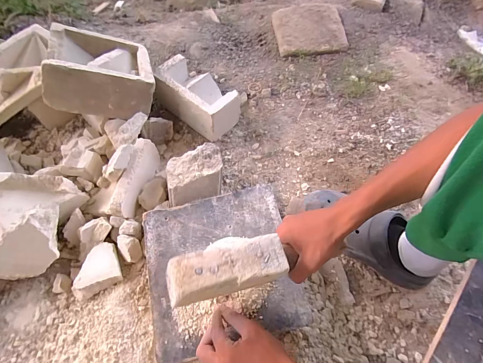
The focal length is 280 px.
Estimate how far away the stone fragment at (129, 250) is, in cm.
49.7
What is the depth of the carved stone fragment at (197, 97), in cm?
68.4
